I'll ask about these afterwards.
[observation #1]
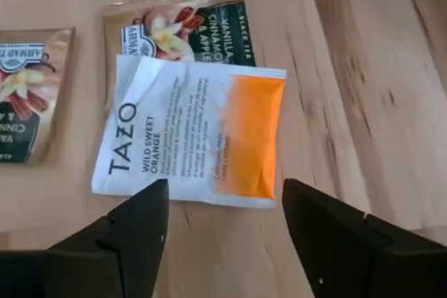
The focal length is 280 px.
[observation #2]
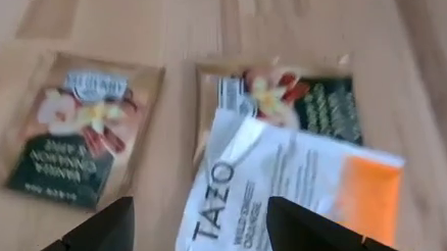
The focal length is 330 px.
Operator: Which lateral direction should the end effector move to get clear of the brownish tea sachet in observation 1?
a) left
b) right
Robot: b
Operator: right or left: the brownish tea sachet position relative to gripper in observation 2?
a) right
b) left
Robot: b
